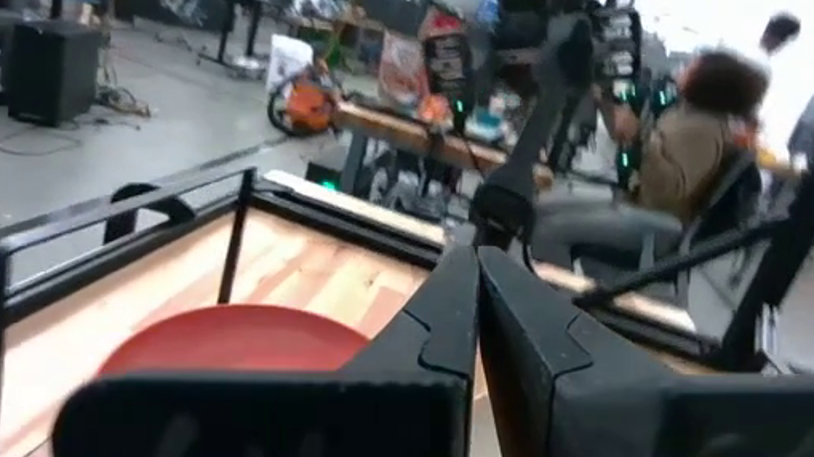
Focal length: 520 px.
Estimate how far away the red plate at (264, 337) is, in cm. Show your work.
Physical size ≈ 16.1 cm
Edge pixels: (128, 340), (363, 336)
Size in pixels = √((363 - 128)² + (340 - 336)²) = 235 px
Depth = focal length · physical size / size in pixels = 520 · 16.1 / 235 = 35.6 cm
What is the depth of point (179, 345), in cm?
35.1
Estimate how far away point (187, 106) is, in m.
4.205
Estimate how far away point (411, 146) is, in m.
1.775
